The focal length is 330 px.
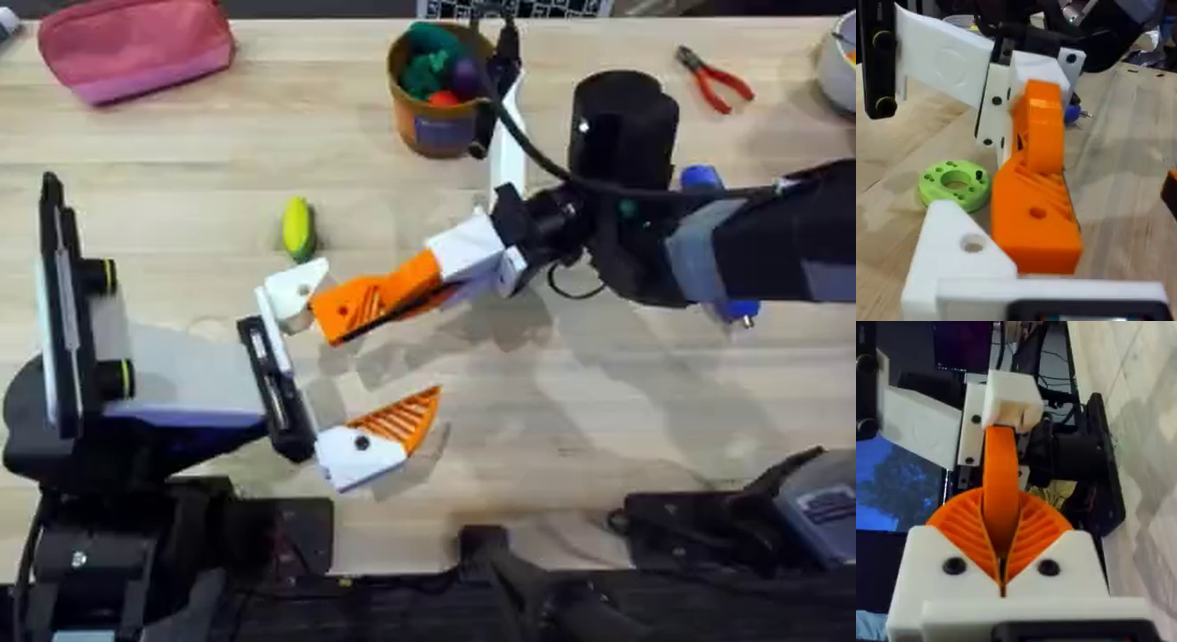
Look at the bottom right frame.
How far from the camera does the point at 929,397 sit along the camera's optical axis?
1.006 feet

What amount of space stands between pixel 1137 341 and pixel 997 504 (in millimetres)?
317

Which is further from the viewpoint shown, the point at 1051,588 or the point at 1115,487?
the point at 1115,487

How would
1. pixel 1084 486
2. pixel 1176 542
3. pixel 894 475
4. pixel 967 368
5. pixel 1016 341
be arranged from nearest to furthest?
1. pixel 1176 542
2. pixel 1084 486
3. pixel 1016 341
4. pixel 967 368
5. pixel 894 475

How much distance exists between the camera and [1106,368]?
1.539 feet

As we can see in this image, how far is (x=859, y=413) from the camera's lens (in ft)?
1.014

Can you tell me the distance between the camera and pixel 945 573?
132 millimetres

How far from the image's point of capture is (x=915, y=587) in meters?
0.124

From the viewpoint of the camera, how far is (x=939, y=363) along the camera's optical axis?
1.969 m

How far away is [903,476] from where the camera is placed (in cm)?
262.3

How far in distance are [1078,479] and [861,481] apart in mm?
2476

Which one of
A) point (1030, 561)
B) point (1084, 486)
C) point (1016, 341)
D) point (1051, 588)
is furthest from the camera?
point (1016, 341)

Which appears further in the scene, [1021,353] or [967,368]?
[967,368]

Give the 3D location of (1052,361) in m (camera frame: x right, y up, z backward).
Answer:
(0.290, 0.976, -2.659)

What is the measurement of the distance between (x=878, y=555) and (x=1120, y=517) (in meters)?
1.857

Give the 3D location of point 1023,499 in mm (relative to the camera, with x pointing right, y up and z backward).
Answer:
(4, -10, -178)

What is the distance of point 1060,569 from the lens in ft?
0.453

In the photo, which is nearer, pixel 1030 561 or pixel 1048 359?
pixel 1030 561

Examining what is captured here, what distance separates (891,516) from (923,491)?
1.028 feet

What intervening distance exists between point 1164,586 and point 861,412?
0.329 m

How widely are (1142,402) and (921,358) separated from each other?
3187 millimetres

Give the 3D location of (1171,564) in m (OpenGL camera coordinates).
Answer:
(0.137, -0.074, -0.302)

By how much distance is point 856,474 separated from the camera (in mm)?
2541
